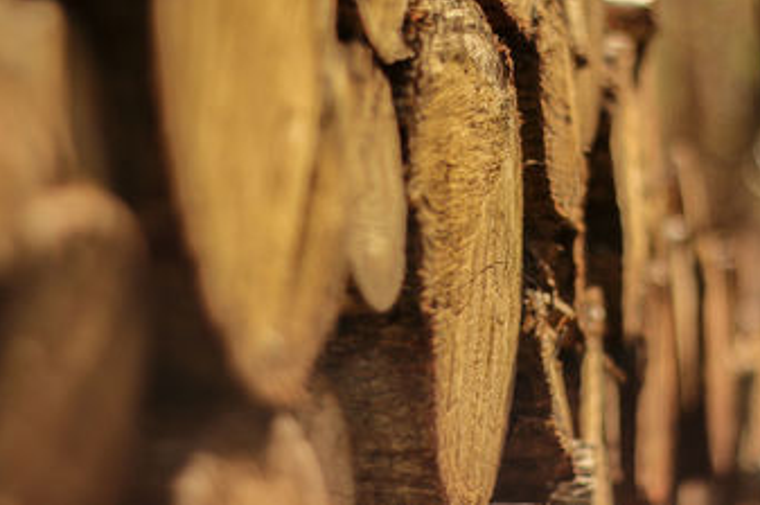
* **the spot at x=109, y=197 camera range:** 51.3 centimeters
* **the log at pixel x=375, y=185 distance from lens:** 64.7 centimeters
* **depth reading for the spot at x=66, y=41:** 50.3 centimeters
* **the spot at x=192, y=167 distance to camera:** 52.0 centimeters
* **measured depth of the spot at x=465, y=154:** 74.0 centimeters
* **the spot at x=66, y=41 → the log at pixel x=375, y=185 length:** 16.7 centimeters
